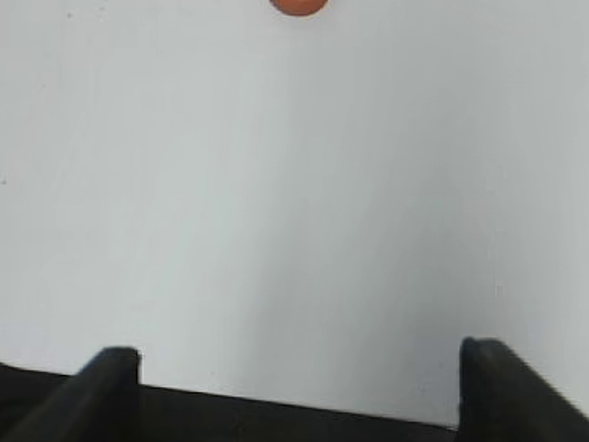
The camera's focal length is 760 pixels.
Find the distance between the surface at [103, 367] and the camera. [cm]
10.7
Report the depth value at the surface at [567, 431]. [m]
0.088
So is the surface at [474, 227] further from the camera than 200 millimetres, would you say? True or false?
true
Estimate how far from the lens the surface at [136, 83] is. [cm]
33.1
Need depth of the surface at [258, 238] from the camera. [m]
0.317
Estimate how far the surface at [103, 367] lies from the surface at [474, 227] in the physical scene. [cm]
23.5
